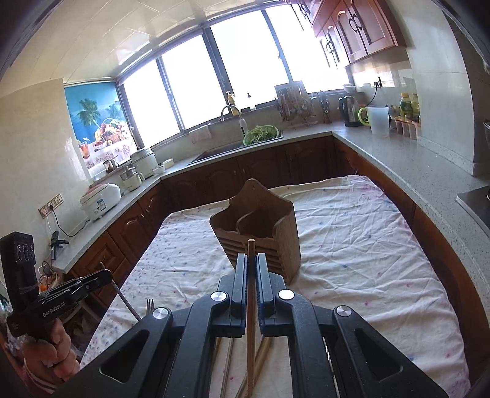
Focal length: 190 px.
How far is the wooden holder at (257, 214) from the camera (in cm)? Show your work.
Actual size ~ 18.0 cm
Edges: (223, 210), (300, 258)
Size in the image = sqrt((300 - 223)**2 + (258 - 210)**2) = 91 px
Depth = focal length * actual size / size in the image = 190 * 18.0 / 91 = 37.6 cm
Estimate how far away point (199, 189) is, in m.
1.518
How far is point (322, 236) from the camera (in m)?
0.413
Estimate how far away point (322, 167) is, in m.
1.258
